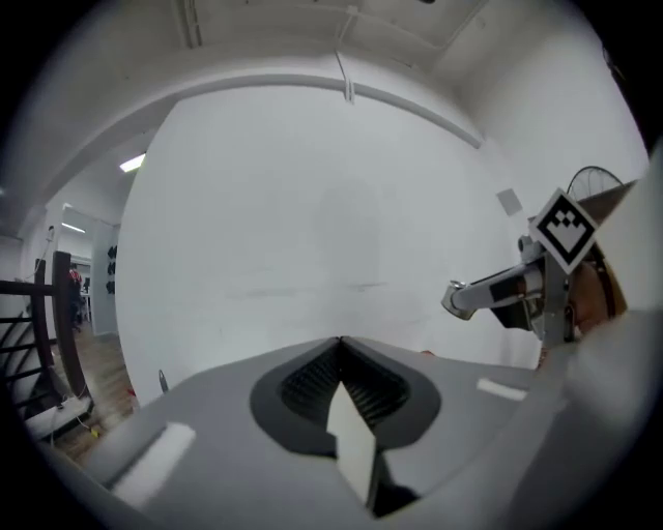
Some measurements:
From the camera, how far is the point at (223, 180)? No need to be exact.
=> 45 centimetres
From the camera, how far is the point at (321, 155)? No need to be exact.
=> 53 centimetres
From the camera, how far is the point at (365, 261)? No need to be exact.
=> 51 centimetres
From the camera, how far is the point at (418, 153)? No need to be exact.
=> 66 centimetres
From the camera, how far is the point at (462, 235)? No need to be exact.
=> 64 centimetres
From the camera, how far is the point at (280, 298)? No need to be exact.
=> 44 centimetres
